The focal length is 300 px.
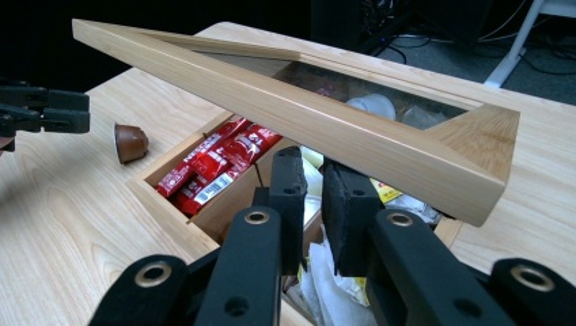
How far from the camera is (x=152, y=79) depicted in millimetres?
525

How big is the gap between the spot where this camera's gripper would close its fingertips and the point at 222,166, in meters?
0.145

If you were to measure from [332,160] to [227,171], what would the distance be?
16.3 cm

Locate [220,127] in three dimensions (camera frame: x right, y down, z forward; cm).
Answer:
(-6.5, -3.5, 28.9)

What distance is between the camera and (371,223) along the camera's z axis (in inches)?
2.97

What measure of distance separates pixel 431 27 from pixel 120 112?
1879 millimetres

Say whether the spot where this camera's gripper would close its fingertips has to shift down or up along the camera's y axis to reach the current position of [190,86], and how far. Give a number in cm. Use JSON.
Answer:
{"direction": "up", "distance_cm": 4.1}

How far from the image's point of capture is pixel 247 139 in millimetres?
253

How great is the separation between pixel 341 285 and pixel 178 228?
0.121 metres

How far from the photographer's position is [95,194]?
0.348 meters

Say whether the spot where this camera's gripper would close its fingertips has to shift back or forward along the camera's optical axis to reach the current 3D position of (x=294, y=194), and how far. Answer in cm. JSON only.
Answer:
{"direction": "back", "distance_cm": 3.6}

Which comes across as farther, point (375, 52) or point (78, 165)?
point (375, 52)

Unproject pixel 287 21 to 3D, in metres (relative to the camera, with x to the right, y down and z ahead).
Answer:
(-0.001, -0.680, 1.411)

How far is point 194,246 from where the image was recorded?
20.1 centimetres

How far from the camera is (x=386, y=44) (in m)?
1.738

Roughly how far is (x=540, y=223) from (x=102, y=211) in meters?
0.433

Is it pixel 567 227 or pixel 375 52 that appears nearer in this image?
pixel 567 227

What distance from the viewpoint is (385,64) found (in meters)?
0.462

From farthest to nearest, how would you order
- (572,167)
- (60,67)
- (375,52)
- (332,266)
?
(375,52), (60,67), (572,167), (332,266)

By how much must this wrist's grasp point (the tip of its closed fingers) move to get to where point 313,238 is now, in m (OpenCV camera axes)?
(0.009, 0.045, 0.090)

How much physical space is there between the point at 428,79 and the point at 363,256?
0.412 metres

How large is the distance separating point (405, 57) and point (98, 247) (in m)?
1.729

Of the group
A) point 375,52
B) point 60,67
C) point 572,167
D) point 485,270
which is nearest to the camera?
point 485,270

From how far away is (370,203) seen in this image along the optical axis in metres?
0.075

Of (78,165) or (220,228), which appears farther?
(78,165)

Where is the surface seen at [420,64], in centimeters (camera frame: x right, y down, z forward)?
(71.2, -52.7, 157.6)

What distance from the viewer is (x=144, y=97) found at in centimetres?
48.6
